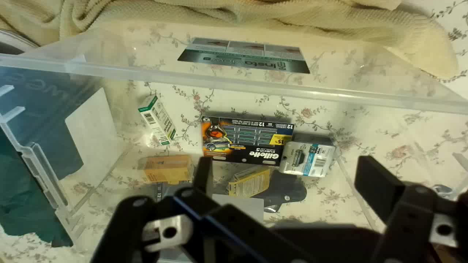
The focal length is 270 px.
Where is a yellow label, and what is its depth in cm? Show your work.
Pixel: (280, 139)
Opposite edges: (271, 138), (289, 140)
Span in the image = √((289 - 271)² + (140 - 138)²) = 18 px
Physical span ≈ 4.0 cm
Distance = focal length × physical span / span in the image = 270 × 4.0 / 18 = 60.0 cm
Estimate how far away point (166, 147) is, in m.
0.652
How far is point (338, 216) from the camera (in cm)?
74.5
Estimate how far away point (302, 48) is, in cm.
47.7
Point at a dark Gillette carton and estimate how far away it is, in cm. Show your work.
Pixel: (241, 141)
Opposite edges: (202, 137), (284, 144)
Span in the image = √((284 - 202)² + (144 - 137)²) = 82 px
Physical span ≈ 18.1 cm
Distance = focal length × physical span / span in the image = 270 × 18.1 / 82 = 59.6 cm
